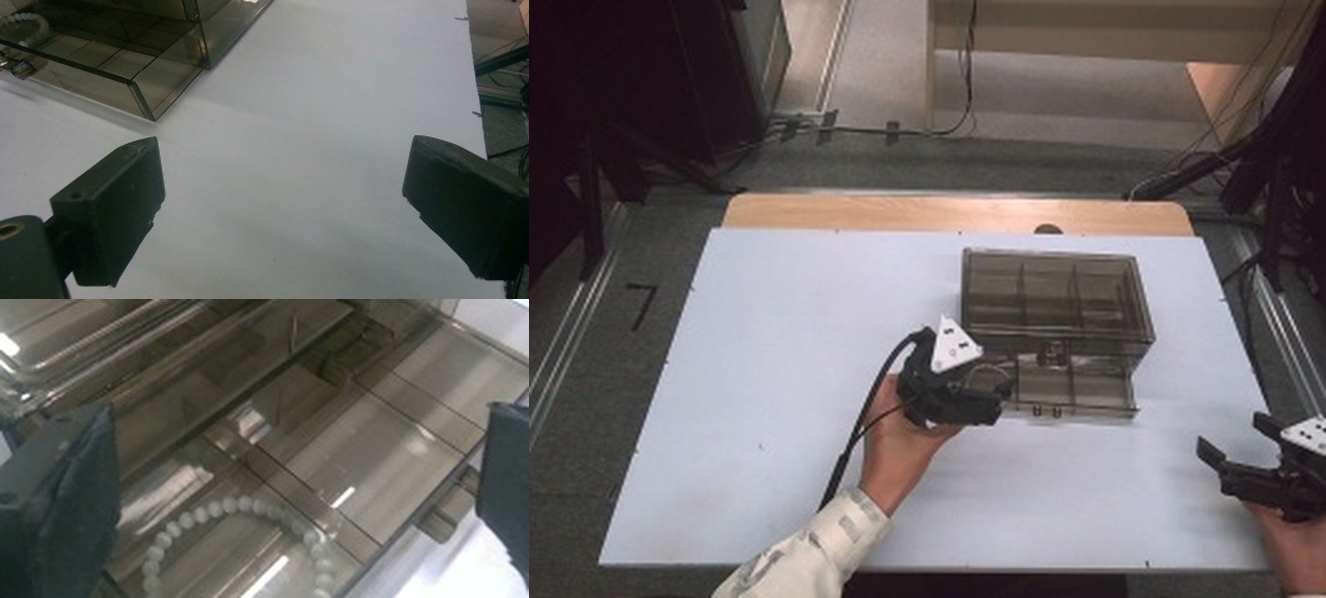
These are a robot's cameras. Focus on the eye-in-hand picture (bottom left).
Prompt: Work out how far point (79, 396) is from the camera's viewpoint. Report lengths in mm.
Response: 104

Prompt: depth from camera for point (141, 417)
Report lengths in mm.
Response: 119

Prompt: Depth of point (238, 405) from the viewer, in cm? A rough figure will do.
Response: 15

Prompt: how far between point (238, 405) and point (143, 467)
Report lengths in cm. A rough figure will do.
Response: 4

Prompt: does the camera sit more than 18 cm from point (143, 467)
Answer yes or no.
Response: No.

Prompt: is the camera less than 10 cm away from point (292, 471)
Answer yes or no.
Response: No.

